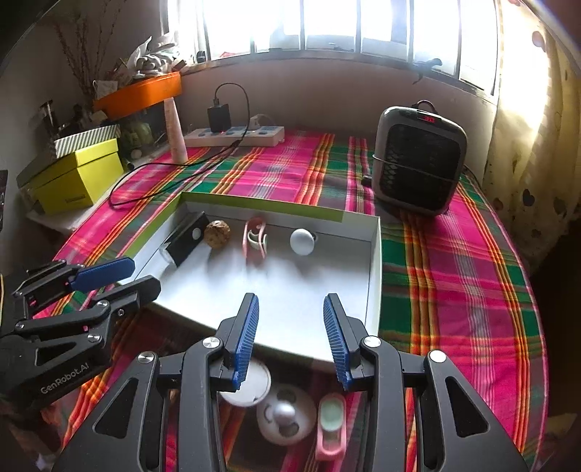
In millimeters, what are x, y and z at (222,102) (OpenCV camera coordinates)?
(-192, -410, 538)

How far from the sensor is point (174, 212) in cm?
25.4

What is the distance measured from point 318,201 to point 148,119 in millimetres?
536

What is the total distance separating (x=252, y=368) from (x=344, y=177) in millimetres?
306

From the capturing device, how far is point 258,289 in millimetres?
199

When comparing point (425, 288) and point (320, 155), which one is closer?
point (425, 288)

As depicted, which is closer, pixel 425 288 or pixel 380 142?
pixel 425 288

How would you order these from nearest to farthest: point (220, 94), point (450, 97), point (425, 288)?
point (425, 288), point (450, 97), point (220, 94)

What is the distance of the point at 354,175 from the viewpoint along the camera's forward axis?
0.343 meters

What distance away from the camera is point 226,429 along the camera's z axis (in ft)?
0.373

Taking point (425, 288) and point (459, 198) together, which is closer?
point (425, 288)

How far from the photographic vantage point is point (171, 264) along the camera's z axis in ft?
0.718

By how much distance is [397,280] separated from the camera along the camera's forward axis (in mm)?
199

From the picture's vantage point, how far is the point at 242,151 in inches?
16.89

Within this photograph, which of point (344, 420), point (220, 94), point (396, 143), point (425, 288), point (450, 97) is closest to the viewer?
point (344, 420)

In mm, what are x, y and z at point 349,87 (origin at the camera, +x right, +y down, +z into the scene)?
(152, -388, 445)

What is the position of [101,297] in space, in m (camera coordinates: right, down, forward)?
(-0.111, 0.032, 0.095)

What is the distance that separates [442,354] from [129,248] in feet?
0.863

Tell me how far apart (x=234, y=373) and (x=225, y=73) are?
684 mm

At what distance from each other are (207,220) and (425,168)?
0.266 m

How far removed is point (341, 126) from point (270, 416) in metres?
0.603

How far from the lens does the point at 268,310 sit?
184 mm

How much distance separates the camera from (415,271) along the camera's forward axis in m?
0.205
